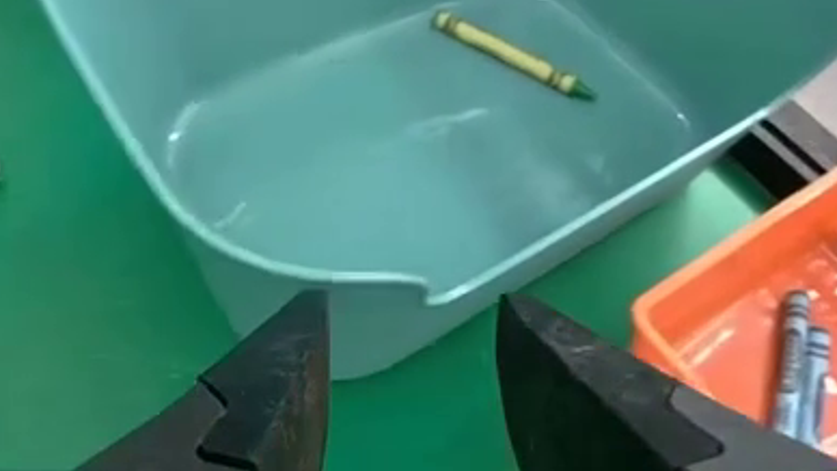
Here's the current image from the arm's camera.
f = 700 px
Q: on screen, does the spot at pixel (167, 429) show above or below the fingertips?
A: Below.
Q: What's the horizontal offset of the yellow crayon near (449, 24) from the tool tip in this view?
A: 1.3 inches right.
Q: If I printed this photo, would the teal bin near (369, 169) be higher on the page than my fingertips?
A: Yes.
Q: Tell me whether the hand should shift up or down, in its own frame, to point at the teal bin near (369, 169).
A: Down.
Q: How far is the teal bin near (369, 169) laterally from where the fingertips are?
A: 0.3 inches left.
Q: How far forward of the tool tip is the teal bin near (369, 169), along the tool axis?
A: 8.1 inches.
